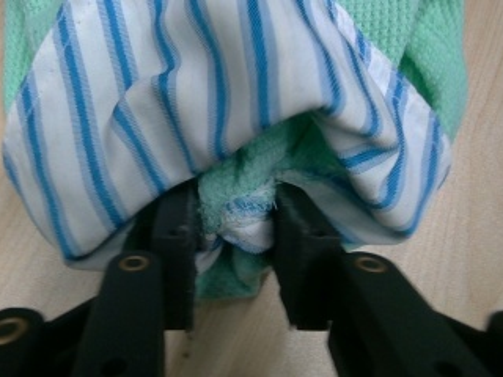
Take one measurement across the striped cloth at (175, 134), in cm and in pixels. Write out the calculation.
True size ≈ 10.1 cm
Opposite edges: (5, 134), (444, 134)
Size in pixels = 444 - 5 = 439 px
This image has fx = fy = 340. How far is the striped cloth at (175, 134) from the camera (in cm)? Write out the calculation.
Depth = focal length × true size / size in pixels = 340 × 10.1 / 439 = 7.8 cm
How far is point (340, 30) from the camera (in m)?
0.073
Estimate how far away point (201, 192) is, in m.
0.088
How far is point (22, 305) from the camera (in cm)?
10.7
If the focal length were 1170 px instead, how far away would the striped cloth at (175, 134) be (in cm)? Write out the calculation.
Depth = focal length × true size / size in pixels = 1170 × 10.1 / 439 = 26.9 cm
